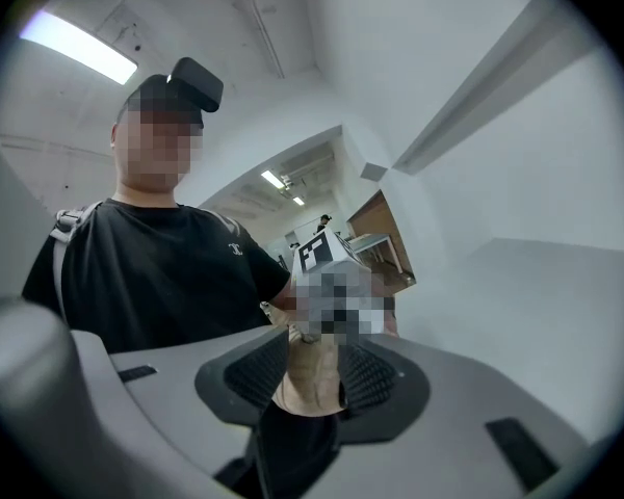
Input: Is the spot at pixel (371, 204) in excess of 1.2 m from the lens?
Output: yes
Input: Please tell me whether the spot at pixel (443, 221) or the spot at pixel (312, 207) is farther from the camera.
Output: the spot at pixel (312, 207)
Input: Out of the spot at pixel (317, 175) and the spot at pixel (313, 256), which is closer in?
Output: the spot at pixel (313, 256)
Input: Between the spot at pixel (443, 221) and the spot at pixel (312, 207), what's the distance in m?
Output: around 4.64 m
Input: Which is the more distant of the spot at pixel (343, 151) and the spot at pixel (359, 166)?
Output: the spot at pixel (343, 151)
